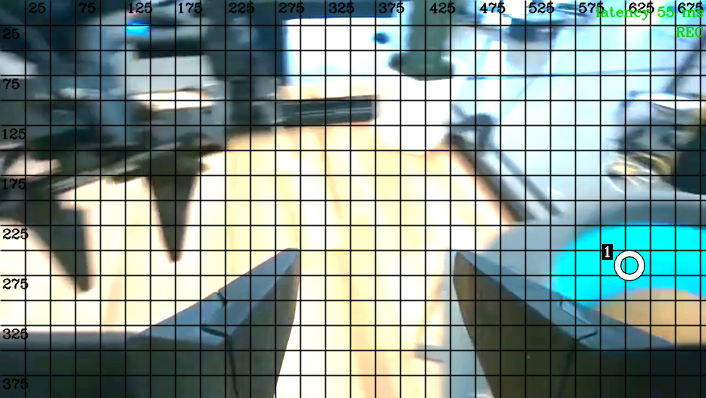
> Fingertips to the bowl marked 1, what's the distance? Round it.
Approx. 17 cm
